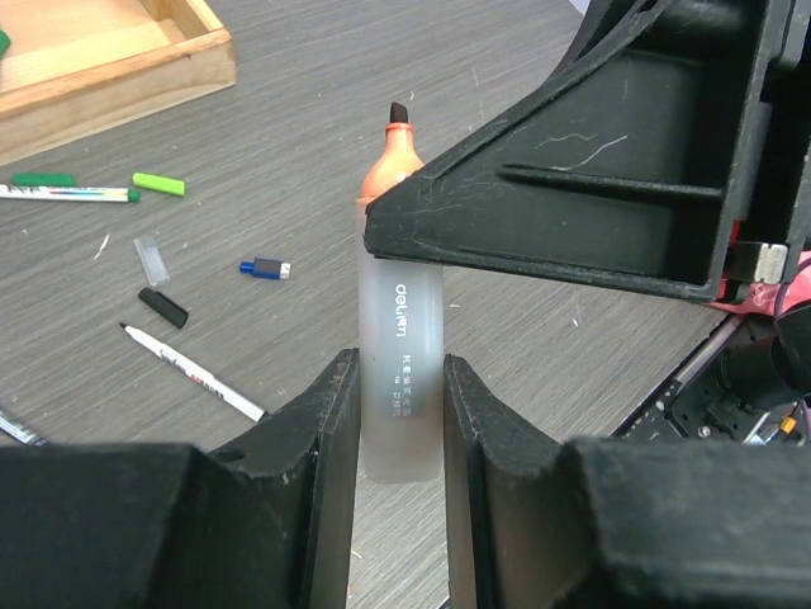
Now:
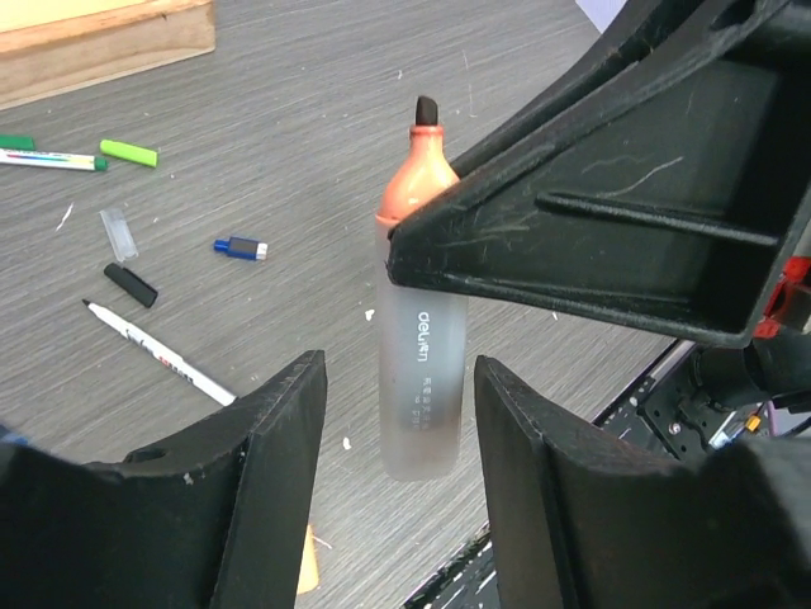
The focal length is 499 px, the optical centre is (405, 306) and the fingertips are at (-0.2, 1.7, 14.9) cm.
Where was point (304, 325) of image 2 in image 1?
[328, 340]
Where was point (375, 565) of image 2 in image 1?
[405, 574]
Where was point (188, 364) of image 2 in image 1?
[218, 381]
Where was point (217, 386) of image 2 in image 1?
[246, 401]
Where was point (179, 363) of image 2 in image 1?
[210, 380]
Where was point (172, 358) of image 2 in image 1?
[204, 375]
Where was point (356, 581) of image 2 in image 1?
[386, 590]
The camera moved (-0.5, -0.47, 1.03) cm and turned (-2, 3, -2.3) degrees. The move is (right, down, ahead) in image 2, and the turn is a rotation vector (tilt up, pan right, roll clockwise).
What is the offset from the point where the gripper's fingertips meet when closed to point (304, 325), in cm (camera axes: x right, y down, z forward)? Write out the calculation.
In image 1: (328, 340)
Lens distortion: small
With the camera's turn undone = (328, 340) rotated by (2, -3, 2.3) degrees = (300, 319)
Disparity in y = 319 - 325 = -6 px, too small to triangulate
Depth by eye ≈ 39.8 cm
Right of the camera = (x - centre x) * depth / focal length = (304 - 405) * 39.8 / 499 = -8.1 cm
Down from the camera = (y - centre y) * depth / focal length = (325 - 306) * 39.8 / 499 = 1.5 cm
From the fingertips = (right, down, depth) - fingertips = (-8.1, 1.5, 39.8) - (-0.2, 1.7, 14.9) = (-7.9, -0.2, 24.9) cm
Between the fingers? no
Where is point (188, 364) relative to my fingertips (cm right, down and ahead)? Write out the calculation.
In image 1: (218, 381)
Lens distortion: small
With the camera's turn undone = (218, 381) rotated by (2, -3, 2.3) degrees = (186, 356)
Disparity in y = 356 - 364 = -8 px, too small to triangulate
Depth by eye ≈ 35.2 cm
Right of the camera ≈ -15.5 cm
Down from the camera ≈ 4.1 cm
From the fingertips = (right, down, depth) - fingertips = (-15.5, 4.1, 35.2) - (-0.2, 1.7, 14.9) = (-15.3, 2.4, 20.3) cm
Between the fingers? no
